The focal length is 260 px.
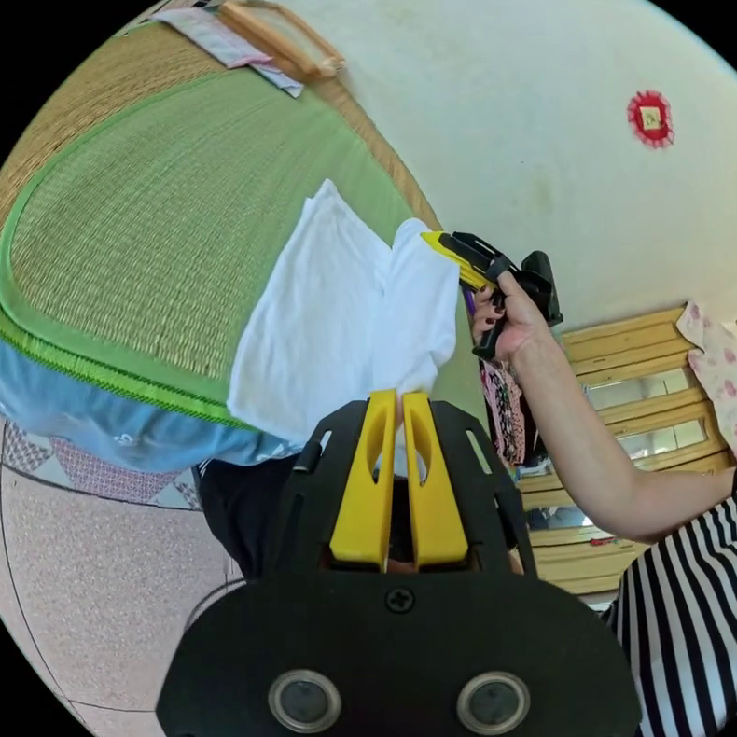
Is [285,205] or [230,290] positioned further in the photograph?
[285,205]

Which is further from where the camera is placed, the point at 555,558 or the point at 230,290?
the point at 555,558

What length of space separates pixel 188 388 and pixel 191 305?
0.279 ft

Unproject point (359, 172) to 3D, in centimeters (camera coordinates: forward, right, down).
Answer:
(67.7, -4.3, -59.1)

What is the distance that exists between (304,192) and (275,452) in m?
0.462

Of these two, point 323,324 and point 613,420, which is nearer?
point 323,324

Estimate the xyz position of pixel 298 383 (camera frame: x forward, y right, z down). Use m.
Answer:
(0.286, -0.078, 0.016)

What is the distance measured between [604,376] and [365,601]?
8.318 feet

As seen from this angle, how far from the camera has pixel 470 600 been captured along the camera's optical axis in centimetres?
3.9

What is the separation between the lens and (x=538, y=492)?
185.3 cm

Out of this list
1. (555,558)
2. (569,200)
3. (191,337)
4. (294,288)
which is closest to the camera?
(191,337)

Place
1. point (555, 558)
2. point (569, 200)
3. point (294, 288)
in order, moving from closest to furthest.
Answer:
point (294, 288)
point (569, 200)
point (555, 558)

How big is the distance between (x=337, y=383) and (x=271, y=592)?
0.940 ft

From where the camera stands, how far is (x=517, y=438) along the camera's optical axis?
1.100 m

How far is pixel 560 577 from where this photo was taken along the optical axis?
1336mm

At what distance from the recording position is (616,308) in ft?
5.296

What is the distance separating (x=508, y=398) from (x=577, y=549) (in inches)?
65.70

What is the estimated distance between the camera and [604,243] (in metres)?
1.164

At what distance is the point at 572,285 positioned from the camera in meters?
1.561

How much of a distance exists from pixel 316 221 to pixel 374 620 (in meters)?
0.477

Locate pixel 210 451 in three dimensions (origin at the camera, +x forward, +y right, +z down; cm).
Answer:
(26.2, -18.3, 8.9)

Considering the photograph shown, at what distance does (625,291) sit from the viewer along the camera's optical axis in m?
1.426

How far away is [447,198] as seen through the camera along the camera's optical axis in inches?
47.74
